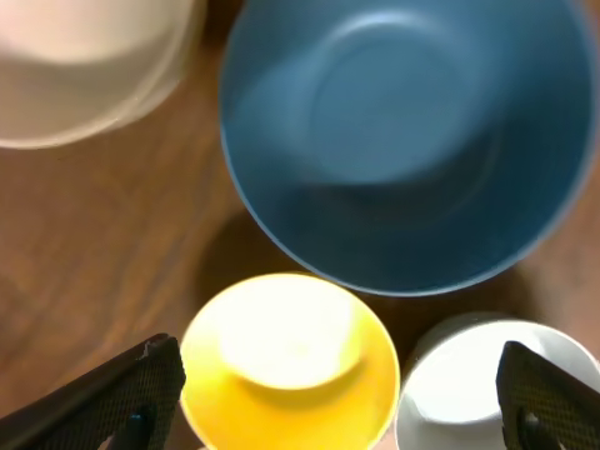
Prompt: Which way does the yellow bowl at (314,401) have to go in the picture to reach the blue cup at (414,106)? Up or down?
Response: up

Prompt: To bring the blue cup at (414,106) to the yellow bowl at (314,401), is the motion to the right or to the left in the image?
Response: left

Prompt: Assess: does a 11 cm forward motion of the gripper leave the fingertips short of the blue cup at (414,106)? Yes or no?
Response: yes

